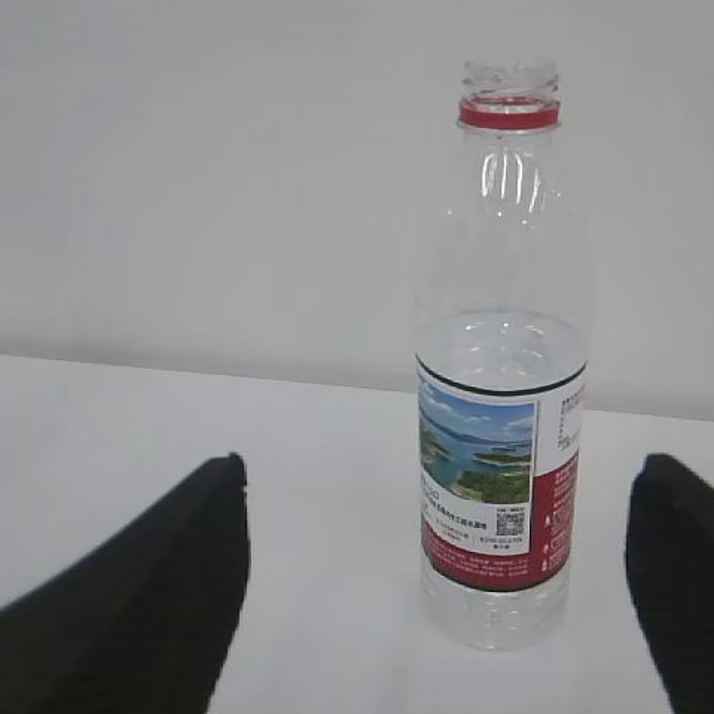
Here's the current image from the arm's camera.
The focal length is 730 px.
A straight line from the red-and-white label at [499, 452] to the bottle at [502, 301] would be 0.054 m long.
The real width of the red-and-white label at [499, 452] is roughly 0.058 m.
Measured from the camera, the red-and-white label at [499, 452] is 0.252 m away.
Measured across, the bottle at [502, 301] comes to 0.058 m.
